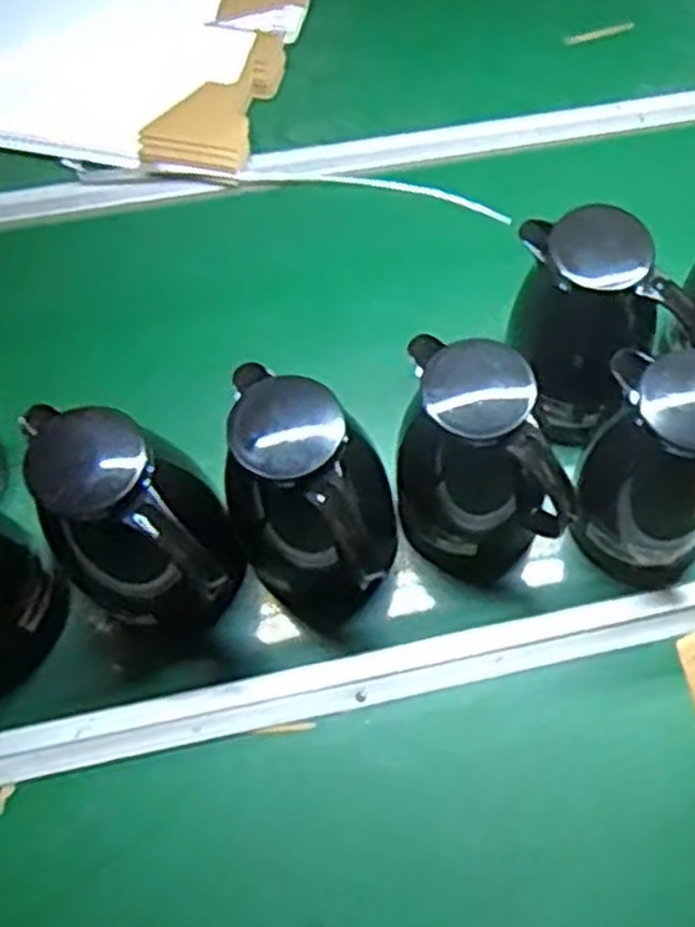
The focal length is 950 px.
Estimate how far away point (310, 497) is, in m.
0.669
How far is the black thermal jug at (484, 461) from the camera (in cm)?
73.9
